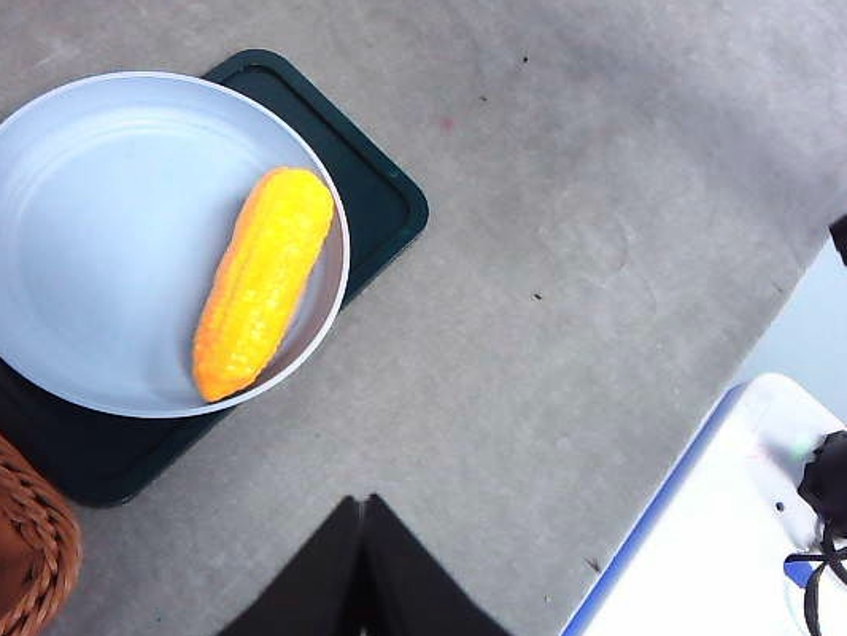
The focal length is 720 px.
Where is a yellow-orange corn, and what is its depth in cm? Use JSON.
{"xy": [282, 224], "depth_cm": 36.8}
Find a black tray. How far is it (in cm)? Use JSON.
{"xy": [94, 455], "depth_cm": 36.2}
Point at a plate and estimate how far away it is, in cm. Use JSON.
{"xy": [99, 204], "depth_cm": 40.7}
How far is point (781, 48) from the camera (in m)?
0.596
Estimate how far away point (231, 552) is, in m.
0.364
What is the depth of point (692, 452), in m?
0.451
